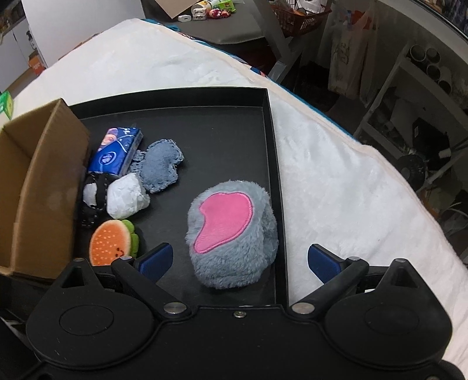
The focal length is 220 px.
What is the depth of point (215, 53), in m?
0.323
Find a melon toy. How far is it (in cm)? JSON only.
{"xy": [114, 239], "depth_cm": 16.5}
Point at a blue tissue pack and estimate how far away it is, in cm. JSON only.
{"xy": [113, 157], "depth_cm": 21.0}
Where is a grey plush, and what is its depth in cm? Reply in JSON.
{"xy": [237, 263], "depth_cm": 13.3}
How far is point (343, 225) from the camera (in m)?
0.199
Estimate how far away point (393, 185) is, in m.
0.212
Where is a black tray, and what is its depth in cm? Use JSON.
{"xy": [221, 128], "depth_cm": 25.3}
